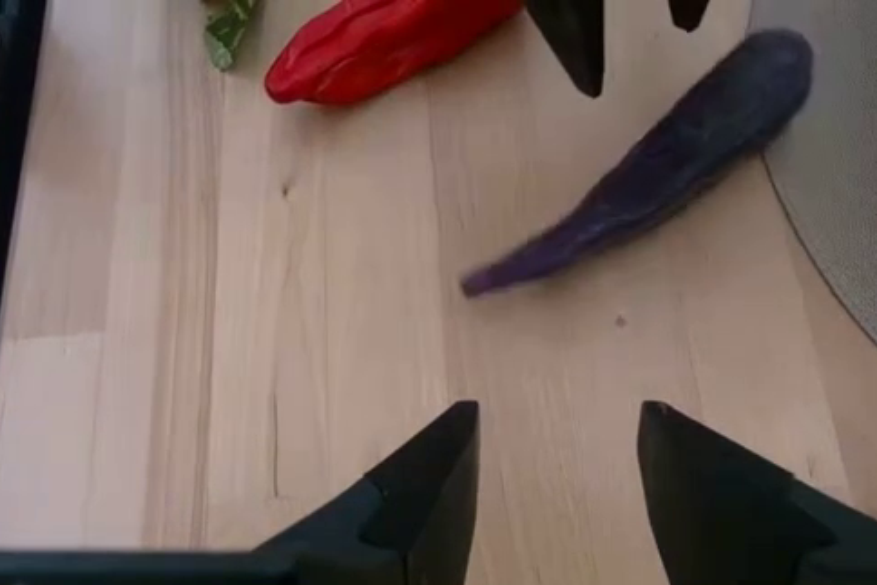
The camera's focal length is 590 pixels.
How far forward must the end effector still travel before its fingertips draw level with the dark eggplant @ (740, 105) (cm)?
Roughly 16.1cm

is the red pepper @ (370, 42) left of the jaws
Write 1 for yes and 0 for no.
1

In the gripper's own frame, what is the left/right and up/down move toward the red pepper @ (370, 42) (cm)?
Left: 6.9cm and up: 8.1cm

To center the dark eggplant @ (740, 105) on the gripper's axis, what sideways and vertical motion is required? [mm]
Right: 83mm and up: 56mm

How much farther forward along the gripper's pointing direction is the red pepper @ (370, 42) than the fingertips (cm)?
Roughly 17.7cm

